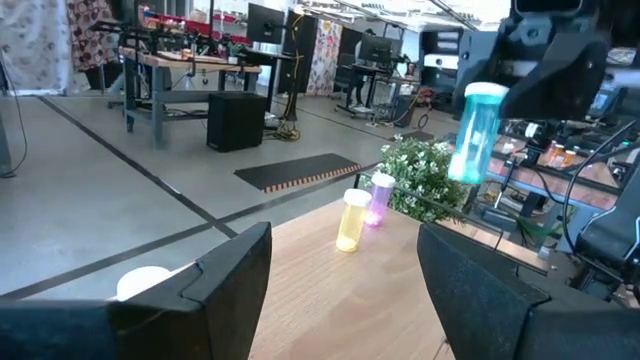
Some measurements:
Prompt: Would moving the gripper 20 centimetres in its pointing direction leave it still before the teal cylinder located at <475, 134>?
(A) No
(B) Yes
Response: A

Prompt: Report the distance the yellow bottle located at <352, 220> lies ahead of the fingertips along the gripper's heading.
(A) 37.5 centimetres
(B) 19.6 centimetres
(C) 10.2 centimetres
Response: B

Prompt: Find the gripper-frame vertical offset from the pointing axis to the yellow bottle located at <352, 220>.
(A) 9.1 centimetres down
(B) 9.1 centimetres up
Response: A

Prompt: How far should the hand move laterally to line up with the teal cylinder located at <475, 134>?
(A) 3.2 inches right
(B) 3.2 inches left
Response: A

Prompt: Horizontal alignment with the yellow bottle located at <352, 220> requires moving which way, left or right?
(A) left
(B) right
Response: B

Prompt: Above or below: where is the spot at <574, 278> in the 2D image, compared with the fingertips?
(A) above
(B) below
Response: B

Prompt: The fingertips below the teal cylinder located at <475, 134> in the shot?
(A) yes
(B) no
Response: A

